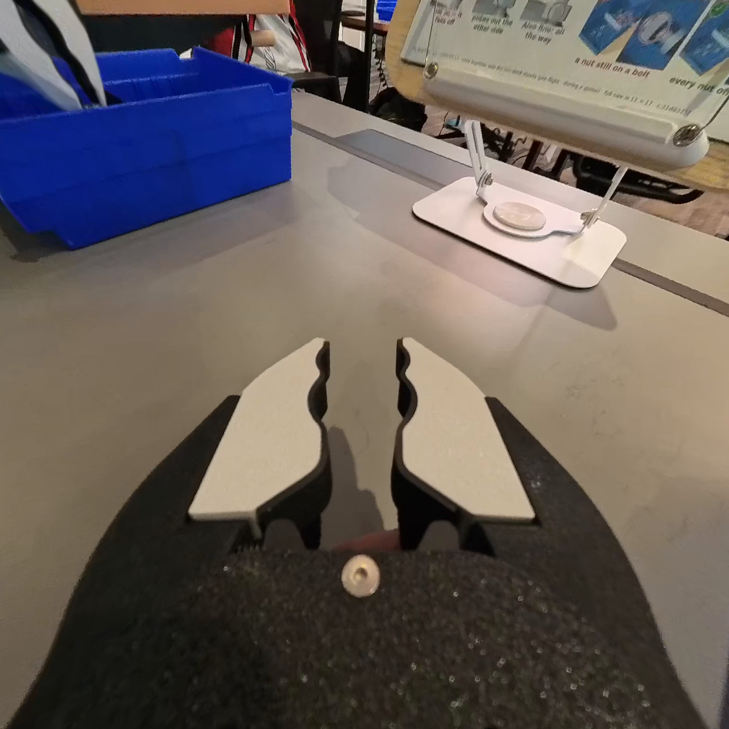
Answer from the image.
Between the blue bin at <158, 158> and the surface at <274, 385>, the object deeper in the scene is the blue bin at <158, 158>.
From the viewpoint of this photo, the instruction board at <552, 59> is 22.7 centimetres away.
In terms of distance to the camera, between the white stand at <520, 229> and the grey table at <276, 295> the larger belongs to the white stand.
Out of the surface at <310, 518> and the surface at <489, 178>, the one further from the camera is the surface at <489, 178>.
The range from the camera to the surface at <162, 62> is 40.0 centimetres.
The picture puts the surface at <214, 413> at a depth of 8.7 centimetres.
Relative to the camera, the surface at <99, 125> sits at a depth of 25.1 centimetres.
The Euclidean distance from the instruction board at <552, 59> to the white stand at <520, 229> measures 15.3 centimetres.
